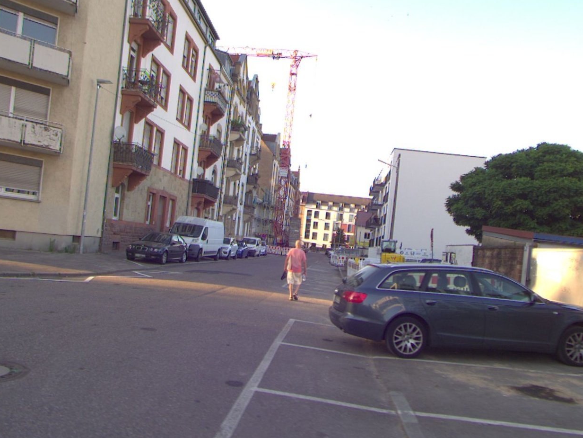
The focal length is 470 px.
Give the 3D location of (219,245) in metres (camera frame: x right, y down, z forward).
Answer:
(-4.65, 1.64, 29.99)

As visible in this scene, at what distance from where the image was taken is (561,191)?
759 inches

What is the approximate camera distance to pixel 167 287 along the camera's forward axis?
40.9 ft

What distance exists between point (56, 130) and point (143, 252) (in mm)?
5739

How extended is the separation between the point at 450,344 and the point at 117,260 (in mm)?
16127

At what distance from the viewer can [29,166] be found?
1883 centimetres

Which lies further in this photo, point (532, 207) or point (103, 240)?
point (103, 240)

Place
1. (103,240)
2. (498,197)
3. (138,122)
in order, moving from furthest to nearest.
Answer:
(138,122) > (103,240) > (498,197)

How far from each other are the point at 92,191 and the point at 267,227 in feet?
159

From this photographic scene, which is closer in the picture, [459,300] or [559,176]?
[459,300]

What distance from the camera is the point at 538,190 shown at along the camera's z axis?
19557 millimetres

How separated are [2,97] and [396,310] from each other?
17.9 m

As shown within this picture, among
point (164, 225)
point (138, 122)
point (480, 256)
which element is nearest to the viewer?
point (480, 256)

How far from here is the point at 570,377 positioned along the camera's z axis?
21.7ft

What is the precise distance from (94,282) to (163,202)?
1930 cm

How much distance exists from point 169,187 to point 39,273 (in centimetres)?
1883

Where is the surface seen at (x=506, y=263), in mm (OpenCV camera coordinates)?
(7572, 1528, 16358)

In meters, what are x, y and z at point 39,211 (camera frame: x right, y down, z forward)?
(-10.23, -0.27, 18.97)

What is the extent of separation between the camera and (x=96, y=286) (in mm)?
11294

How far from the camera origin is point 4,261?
13.9m

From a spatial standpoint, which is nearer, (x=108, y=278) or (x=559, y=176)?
(x=108, y=278)

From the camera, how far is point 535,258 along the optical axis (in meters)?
14.9

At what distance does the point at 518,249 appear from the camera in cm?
1555
